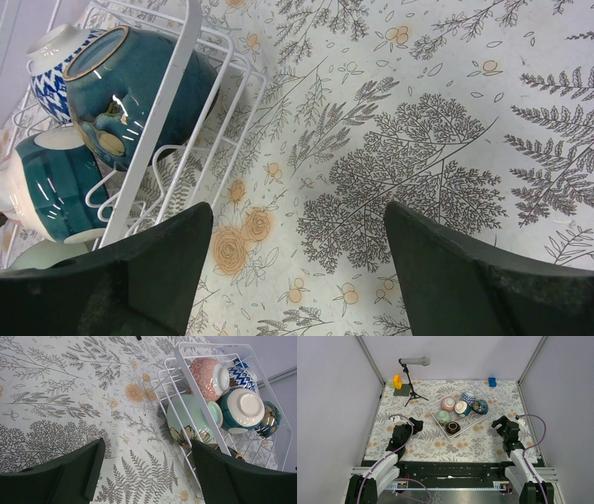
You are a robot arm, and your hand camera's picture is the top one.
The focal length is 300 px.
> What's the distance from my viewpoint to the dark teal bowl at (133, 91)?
around 0.204 m
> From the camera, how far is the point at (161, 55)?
around 0.217 m
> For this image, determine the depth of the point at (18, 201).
around 0.246 m
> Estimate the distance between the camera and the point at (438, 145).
around 0.202 m
